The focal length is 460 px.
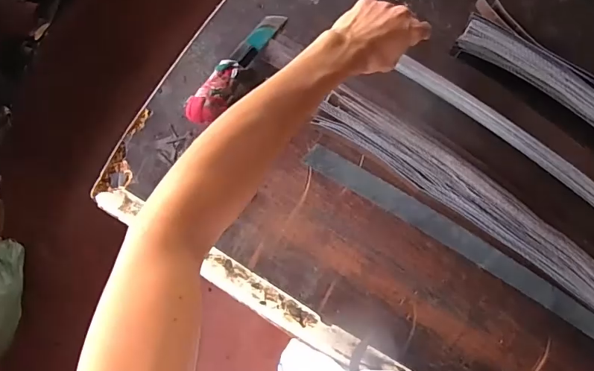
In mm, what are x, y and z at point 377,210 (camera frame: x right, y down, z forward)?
(98, 30, 554)

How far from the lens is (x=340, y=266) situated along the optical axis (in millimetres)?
550

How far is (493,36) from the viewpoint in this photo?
54.3 cm

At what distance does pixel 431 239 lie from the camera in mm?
549

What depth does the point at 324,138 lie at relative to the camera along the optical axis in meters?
0.567

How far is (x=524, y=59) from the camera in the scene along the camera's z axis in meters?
0.538

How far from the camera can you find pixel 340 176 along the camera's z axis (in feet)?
1.838

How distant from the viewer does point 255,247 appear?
0.555 metres

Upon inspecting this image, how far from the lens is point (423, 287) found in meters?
0.542

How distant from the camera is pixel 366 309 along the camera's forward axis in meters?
0.541
